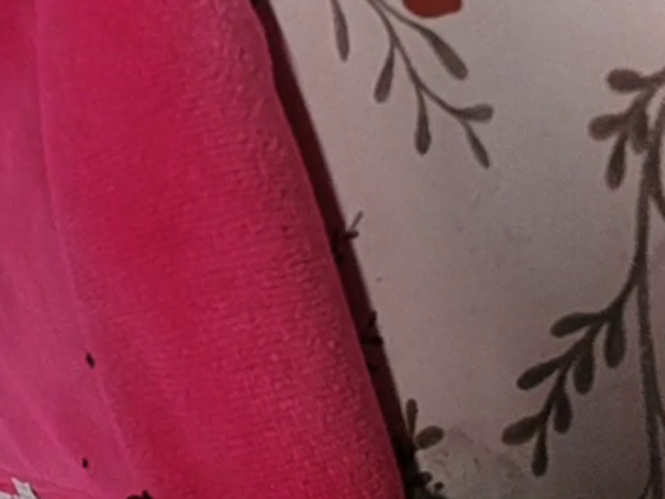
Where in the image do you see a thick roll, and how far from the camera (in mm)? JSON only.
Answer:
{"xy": [193, 230], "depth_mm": 88}

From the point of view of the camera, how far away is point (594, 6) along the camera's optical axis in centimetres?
6.9

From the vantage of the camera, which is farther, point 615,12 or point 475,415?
point 475,415

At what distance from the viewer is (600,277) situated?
0.074m

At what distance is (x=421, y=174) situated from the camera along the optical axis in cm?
9.0

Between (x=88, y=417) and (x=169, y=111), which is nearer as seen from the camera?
(x=169, y=111)

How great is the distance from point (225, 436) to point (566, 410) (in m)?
0.047

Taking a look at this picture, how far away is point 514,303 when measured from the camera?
0.083 meters

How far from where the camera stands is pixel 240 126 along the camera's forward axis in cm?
9.0

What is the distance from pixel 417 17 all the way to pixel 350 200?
1.20 inches

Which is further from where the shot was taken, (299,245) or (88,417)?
(88,417)

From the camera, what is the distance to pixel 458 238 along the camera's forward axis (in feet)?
0.287

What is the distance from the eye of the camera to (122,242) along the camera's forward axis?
0.091 meters

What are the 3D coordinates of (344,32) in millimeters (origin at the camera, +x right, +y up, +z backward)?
(2, 34, -96)

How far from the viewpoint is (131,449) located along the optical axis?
94mm

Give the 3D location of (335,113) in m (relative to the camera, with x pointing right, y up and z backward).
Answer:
(0.001, 0.022, -0.100)

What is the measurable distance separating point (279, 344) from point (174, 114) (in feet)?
0.118

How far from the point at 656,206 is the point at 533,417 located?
33 millimetres
